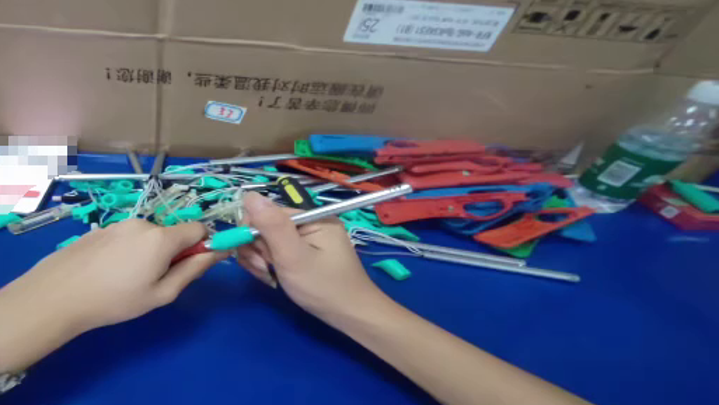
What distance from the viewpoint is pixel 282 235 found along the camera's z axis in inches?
10.54

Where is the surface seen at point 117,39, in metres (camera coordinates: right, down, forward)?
(-0.218, -0.202, 0.377)

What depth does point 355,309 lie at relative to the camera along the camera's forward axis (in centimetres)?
27.9

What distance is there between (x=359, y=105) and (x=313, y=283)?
31.9cm

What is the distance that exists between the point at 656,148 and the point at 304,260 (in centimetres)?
46.0

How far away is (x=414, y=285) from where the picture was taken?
0.423 meters

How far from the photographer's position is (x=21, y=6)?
32.3cm

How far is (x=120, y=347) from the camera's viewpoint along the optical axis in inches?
10.32

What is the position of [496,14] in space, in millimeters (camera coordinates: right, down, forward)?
(113, -222, 472)

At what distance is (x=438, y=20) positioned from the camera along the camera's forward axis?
459 mm

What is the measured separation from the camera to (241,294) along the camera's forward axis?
30.9cm

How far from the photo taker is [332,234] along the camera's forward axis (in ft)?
0.954

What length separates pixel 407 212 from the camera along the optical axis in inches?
19.00

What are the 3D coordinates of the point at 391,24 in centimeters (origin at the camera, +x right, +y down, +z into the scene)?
(2.4, -21.3, 44.7)
